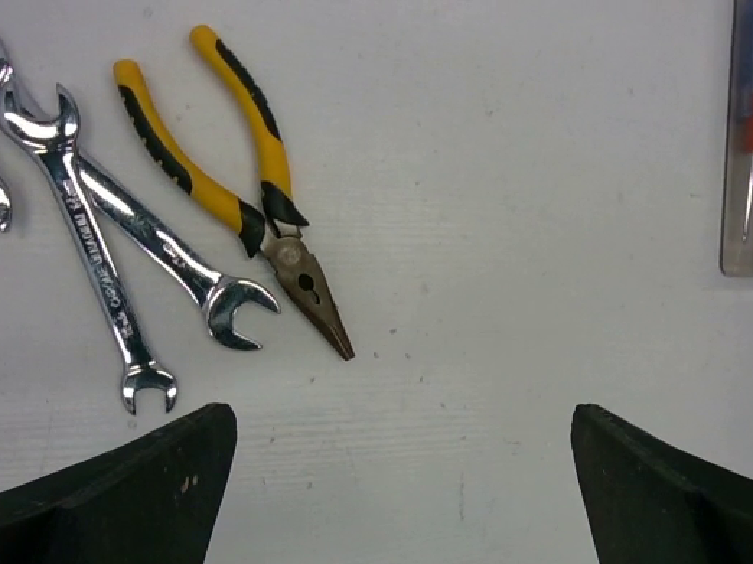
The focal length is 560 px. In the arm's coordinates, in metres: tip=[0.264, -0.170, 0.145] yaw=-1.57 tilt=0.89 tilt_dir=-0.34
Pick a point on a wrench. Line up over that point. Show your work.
Wrench: at (49, 140)
Where the gripper would land: (300, 364)
Error right in the image ≈ -0.102 m
Error up in the image ≈ 0.098 m
Image right, in the arm's axes = (cos(yaw), sin(yaw)) = (cos(-1.57), sin(-1.57)) = (0.001, -1.000)
Image up, in the arm's axes = (-sin(yaw), cos(yaw)) = (1.000, 0.001)
Move = error right × image right + error up × image up = -0.102 × (0.001, -1.000) + 0.098 × (1.000, 0.001) = (0.098, 0.102) m
New position = tip + move = (0.264, -0.170) + (0.098, 0.102) = (0.362, -0.068) m
Distance to move = √(0.098² + 0.102²) = 0.141 m
Lined up already (within 0.02 m)? 0.141 ≥ 0.02, so no
